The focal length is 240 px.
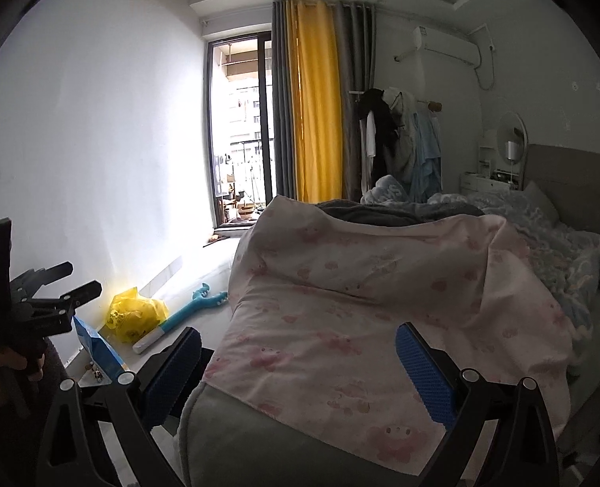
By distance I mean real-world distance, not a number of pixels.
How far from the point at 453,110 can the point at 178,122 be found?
264.8 centimetres

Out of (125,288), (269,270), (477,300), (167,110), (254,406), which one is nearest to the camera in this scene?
(254,406)

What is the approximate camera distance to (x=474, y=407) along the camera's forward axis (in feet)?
0.15

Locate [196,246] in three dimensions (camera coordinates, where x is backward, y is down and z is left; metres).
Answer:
(-2.084, 0.016, 0.949)

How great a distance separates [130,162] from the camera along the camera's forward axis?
1.13 metres

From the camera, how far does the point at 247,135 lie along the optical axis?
2924 mm

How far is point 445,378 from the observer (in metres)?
0.07

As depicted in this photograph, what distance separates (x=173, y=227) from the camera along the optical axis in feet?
5.57

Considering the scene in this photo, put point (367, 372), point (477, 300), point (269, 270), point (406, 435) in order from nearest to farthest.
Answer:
point (406, 435) → point (367, 372) → point (477, 300) → point (269, 270)

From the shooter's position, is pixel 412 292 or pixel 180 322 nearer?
pixel 412 292

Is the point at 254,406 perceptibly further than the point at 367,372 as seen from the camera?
No

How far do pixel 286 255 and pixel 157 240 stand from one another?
130.9cm

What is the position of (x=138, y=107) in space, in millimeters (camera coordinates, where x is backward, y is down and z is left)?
(-1107, -885, 1013)

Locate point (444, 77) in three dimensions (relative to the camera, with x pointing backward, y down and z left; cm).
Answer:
(-179.0, -179.1, -152.7)

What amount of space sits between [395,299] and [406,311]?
0.113ft

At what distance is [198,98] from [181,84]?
0.39 m

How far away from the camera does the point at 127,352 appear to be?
0.83m

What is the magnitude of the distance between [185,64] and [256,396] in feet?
8.12

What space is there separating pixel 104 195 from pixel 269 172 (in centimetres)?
171.8

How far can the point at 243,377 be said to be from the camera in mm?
276

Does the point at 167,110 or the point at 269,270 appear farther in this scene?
the point at 167,110

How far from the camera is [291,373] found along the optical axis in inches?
10.92

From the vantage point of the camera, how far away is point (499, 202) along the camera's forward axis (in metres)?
1.06
